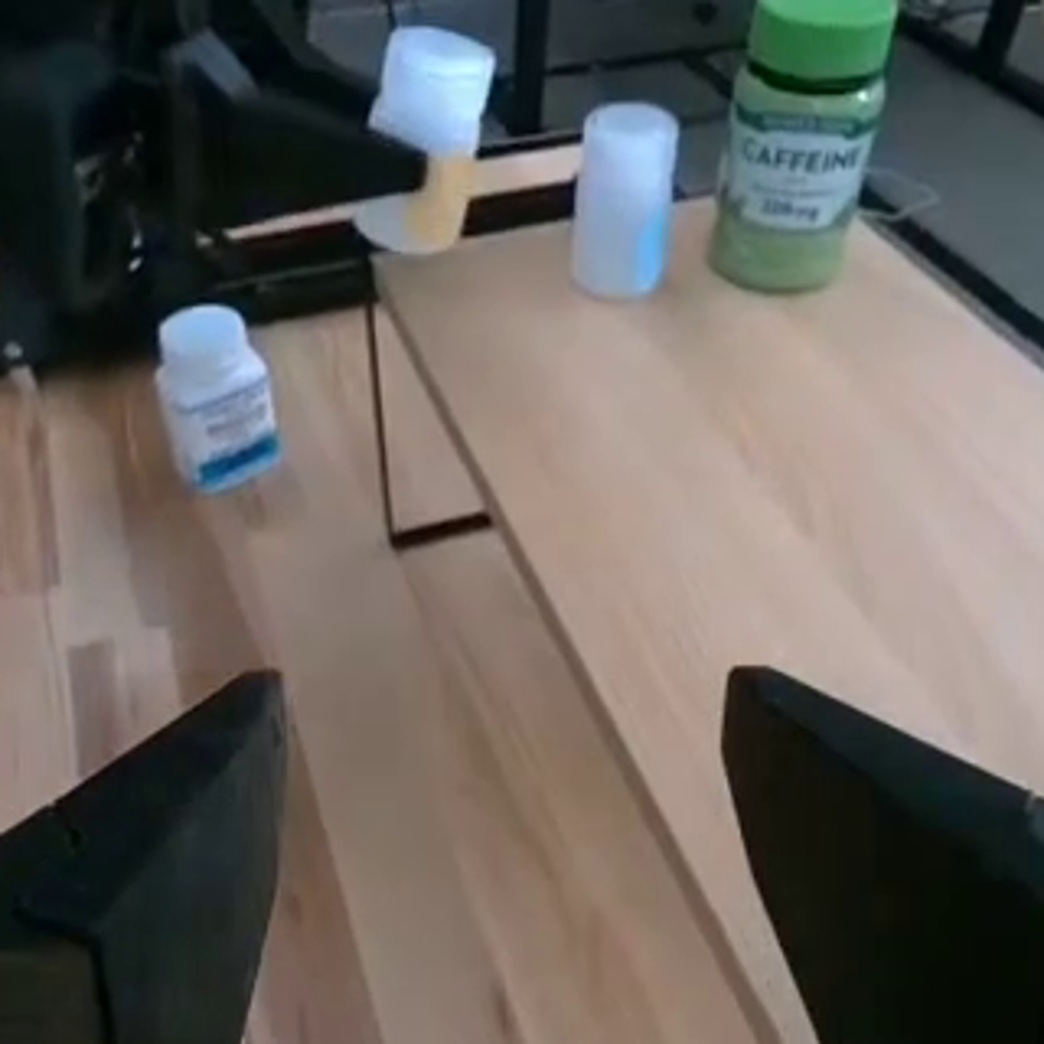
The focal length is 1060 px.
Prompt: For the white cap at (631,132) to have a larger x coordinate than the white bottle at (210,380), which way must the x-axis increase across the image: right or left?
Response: Right

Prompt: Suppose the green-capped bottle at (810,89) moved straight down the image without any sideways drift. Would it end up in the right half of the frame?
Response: Yes

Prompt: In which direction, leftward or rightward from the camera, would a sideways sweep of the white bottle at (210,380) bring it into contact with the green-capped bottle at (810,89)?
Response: Rightward

